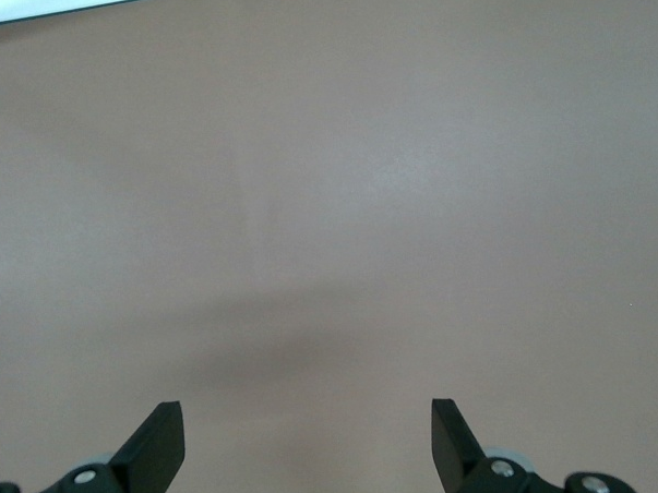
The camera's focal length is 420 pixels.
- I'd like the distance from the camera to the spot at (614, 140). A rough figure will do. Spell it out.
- twenty-five inches
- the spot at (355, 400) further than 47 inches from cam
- no
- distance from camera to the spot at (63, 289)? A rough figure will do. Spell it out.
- twenty-seven inches
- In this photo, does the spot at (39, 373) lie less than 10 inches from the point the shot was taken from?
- no
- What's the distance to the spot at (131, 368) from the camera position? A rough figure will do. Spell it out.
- twenty-seven inches
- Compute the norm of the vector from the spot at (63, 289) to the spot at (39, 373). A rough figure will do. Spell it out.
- six inches
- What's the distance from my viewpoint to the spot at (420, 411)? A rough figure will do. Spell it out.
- twenty-six inches
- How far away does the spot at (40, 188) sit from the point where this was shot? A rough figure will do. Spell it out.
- twenty-seven inches
